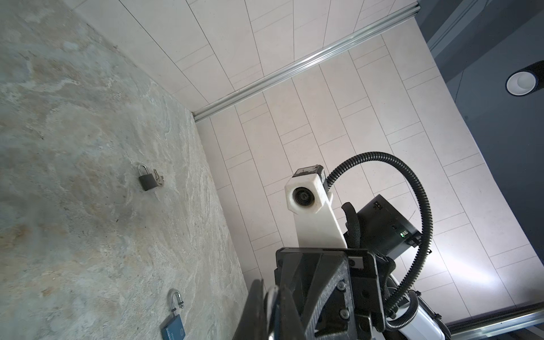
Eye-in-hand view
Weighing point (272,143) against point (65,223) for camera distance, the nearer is point (65,223).
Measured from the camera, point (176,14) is four hundred sixty-two millimetres away.
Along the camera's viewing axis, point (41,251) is two hundred one millimetres out.
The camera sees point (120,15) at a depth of four hundred twenty-four millimetres.
